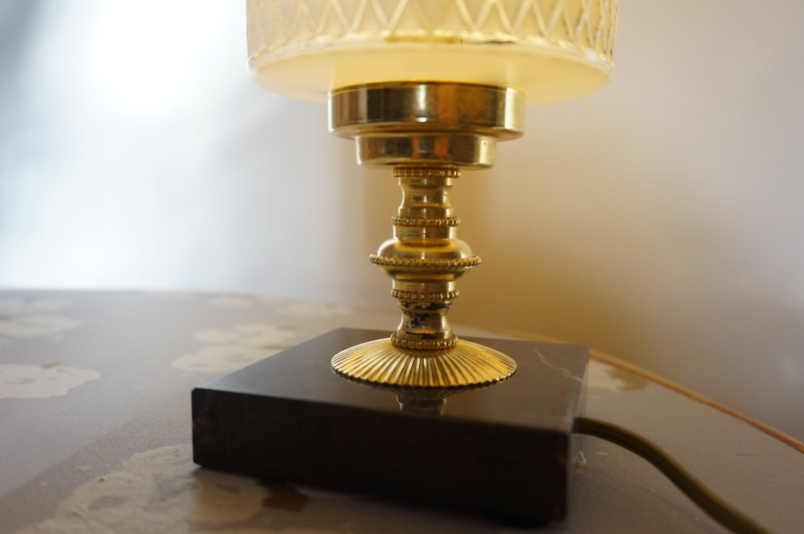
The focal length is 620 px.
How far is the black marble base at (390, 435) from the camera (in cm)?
21.2
